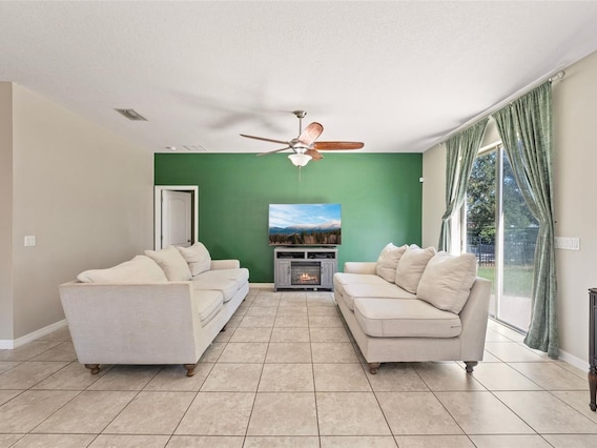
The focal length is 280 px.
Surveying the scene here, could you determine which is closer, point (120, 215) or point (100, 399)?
point (100, 399)

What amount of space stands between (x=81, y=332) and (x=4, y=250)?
1.49 metres

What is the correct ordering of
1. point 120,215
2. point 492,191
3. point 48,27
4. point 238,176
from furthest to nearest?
point 238,176, point 120,215, point 492,191, point 48,27

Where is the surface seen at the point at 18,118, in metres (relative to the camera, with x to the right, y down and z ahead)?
(-2.94, -1.11, 2.98)

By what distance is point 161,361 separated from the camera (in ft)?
7.73

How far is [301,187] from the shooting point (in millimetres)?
5691

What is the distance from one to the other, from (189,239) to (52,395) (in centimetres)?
408

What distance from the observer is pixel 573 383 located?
222cm

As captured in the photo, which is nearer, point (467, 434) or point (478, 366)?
point (467, 434)

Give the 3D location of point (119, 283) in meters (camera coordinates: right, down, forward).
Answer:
(-1.46, 0.48, 2.31)

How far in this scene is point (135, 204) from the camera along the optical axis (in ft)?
16.7

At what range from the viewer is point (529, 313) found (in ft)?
10.4

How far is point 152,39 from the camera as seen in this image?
2164mm

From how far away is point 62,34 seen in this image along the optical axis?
83.2 inches

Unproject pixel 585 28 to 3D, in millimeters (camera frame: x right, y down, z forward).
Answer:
(2076, -1409, 2042)

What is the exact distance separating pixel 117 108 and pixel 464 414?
4.60m

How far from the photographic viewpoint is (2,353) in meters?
2.80

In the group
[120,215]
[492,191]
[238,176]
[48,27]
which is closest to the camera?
[48,27]

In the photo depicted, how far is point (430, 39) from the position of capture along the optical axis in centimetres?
214

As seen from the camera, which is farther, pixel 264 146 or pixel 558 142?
pixel 264 146

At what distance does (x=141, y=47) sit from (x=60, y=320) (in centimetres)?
338

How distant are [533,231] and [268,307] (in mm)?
3468

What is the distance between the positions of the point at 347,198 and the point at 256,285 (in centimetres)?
252
